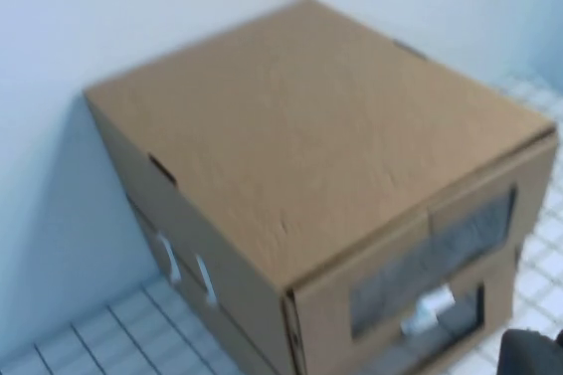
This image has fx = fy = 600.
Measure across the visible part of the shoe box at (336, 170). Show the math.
Physical size: about 43.1 cm
Opposite edges: (230, 30), (471, 347)
Size in pixels = sqrt((471 - 230)^2 + (347 - 30)^2) = 398 px
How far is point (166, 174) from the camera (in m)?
0.502
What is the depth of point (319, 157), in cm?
49.4
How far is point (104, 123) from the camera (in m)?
0.591
